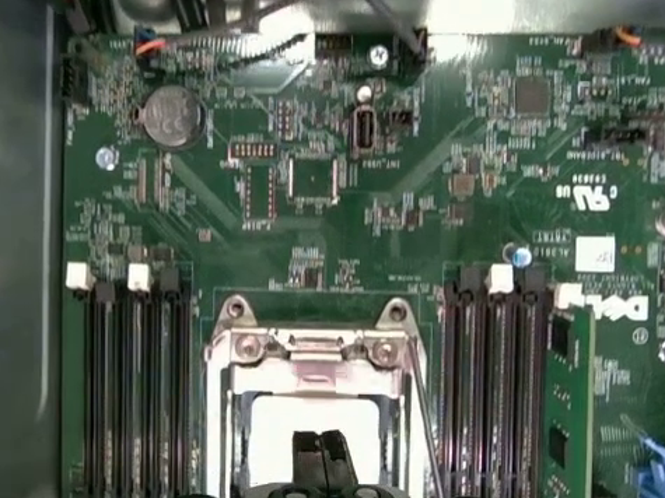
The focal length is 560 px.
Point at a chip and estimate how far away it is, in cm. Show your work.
Pixel: (529, 93)
Opposite edges: (532, 77), (532, 115)
Apparent size = 115 − 77 = 38 px
Actual size ≈ 1.3 cm
Distance from the camera = focal length × actual size ÷ apparent size = 560 × 1.3 ÷ 38 = 19.2 cm
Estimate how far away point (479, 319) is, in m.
0.185
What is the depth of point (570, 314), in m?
0.167
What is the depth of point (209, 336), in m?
0.195
